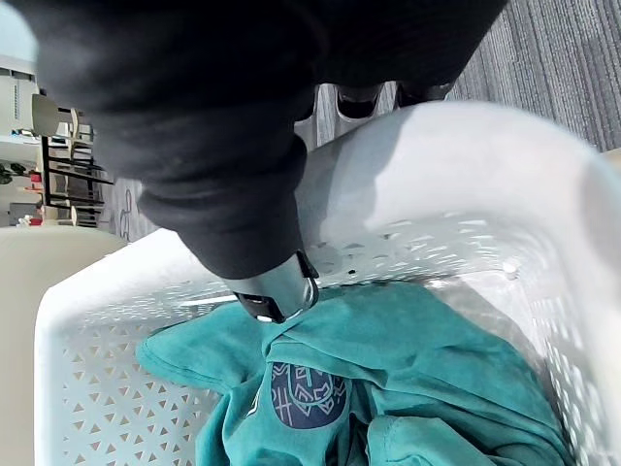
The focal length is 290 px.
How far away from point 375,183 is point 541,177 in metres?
0.037

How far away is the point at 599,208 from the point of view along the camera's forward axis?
0.210ft

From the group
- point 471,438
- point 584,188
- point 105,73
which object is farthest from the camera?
point 471,438

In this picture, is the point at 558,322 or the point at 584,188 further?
the point at 558,322

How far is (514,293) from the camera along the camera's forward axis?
0.133 m

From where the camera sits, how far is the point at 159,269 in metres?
0.097

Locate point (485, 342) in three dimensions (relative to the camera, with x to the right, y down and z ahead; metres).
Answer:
(0.088, 0.048, 0.142)

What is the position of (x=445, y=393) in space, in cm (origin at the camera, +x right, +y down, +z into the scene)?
(6.7, 7.0, 13.8)

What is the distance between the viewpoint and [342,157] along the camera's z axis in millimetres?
74

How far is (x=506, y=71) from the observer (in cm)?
56.8

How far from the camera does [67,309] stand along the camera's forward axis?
0.159 metres

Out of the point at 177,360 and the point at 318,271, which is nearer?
the point at 318,271

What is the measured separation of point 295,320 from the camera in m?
0.150

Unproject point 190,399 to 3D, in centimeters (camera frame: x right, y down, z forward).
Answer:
(-8.5, 11.6, 21.9)

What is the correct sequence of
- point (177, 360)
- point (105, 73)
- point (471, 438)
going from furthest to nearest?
point (177, 360) → point (471, 438) → point (105, 73)

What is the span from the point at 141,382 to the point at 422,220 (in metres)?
0.225

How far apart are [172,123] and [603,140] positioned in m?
0.679

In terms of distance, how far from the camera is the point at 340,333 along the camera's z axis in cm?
14.8

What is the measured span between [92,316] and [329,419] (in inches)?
5.67

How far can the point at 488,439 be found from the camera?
13.2 cm

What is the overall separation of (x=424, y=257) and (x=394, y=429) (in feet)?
0.282

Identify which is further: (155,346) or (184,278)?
(155,346)

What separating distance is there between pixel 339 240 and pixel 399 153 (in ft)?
0.091
